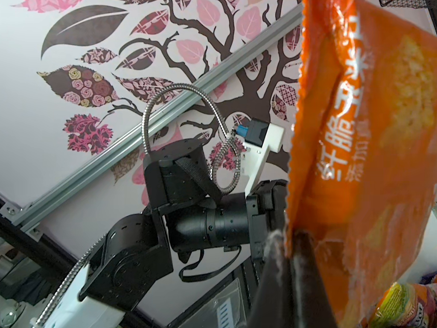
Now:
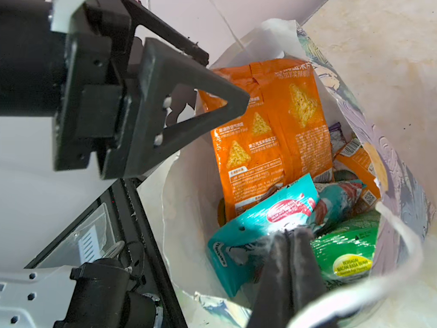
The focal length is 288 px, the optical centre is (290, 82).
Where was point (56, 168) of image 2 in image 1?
moved
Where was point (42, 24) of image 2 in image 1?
moved
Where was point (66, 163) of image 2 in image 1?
moved
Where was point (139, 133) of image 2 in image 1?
moved
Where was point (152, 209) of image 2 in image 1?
hidden
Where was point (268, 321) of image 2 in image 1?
on the gripper
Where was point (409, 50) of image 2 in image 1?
out of view
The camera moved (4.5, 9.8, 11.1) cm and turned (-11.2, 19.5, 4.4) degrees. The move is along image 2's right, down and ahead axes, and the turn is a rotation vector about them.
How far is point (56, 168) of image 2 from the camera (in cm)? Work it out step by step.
In image 1: it moved, so can't triangulate
Depth: about 13.3 cm
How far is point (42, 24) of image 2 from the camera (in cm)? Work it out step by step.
In image 1: it moved, so can't triangulate
Depth: about 13.6 cm
